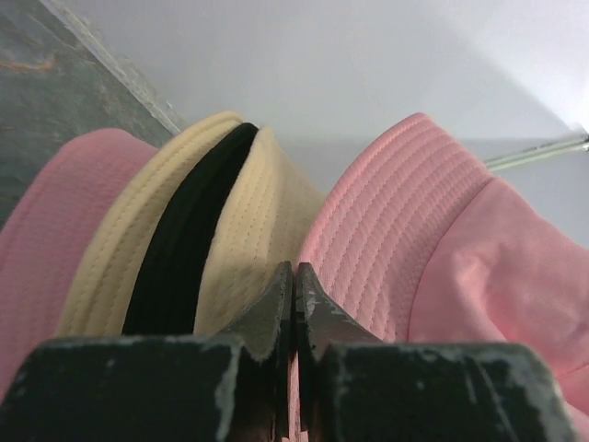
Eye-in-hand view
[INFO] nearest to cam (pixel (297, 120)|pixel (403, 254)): pixel (403, 254)
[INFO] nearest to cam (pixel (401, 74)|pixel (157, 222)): pixel (157, 222)
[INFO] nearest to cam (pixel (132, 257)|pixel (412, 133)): pixel (132, 257)
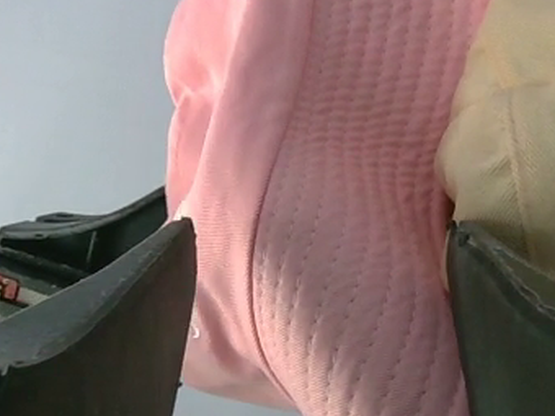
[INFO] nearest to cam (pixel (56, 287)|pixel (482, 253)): pixel (482, 253)
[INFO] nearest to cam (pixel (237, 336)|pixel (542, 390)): pixel (542, 390)
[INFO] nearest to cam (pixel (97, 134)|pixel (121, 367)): pixel (121, 367)
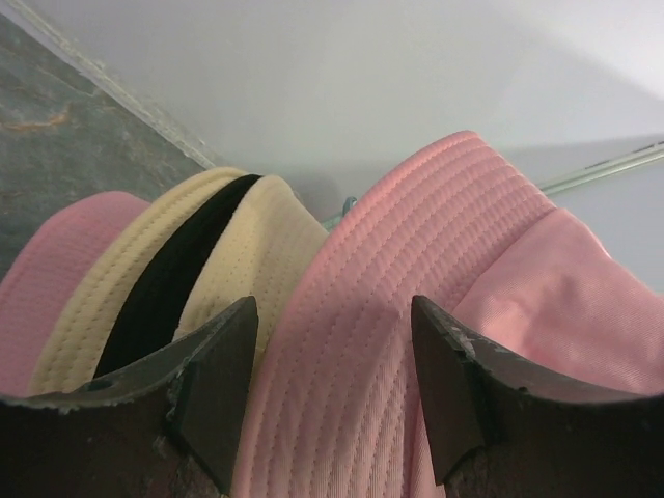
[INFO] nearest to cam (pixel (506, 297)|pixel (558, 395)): pixel (558, 395)
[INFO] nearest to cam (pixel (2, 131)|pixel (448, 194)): pixel (448, 194)
